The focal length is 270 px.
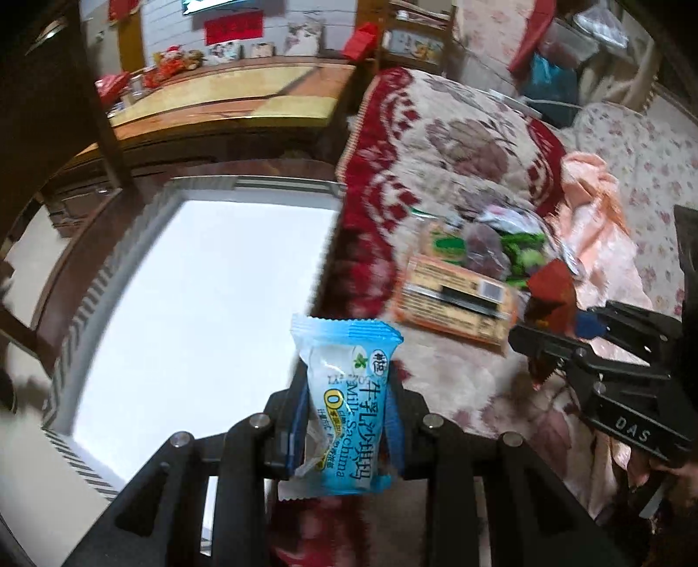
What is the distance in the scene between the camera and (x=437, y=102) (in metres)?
0.428

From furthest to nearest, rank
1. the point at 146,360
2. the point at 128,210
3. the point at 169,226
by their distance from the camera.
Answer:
1. the point at 128,210
2. the point at 169,226
3. the point at 146,360

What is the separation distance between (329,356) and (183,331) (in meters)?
0.163

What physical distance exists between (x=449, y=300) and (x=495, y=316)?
1.84 inches

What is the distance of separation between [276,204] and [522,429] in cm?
34.5

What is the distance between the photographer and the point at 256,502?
0.142 feet

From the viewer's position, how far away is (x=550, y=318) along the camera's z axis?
0.120 m

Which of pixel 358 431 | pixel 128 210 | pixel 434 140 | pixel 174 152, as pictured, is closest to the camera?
pixel 358 431

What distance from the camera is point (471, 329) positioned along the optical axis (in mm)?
210

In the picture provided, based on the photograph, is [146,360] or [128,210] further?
[128,210]

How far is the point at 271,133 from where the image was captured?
490mm

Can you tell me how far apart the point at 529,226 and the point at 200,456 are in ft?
1.182

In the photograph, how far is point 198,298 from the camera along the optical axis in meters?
0.213

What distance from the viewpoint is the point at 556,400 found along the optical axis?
0.195m

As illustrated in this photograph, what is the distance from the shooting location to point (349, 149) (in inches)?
17.32

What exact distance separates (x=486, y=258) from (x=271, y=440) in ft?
0.816

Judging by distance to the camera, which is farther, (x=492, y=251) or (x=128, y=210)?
(x=128, y=210)

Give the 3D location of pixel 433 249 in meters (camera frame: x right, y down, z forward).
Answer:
(0.082, -0.033, 0.251)

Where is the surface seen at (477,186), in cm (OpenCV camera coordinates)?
(21.0, -16.0, 38.3)

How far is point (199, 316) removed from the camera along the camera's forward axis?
0.203 m

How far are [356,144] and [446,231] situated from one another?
0.288m

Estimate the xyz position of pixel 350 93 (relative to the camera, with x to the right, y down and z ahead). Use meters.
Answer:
(0.008, -0.632, 0.725)

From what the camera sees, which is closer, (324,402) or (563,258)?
(324,402)
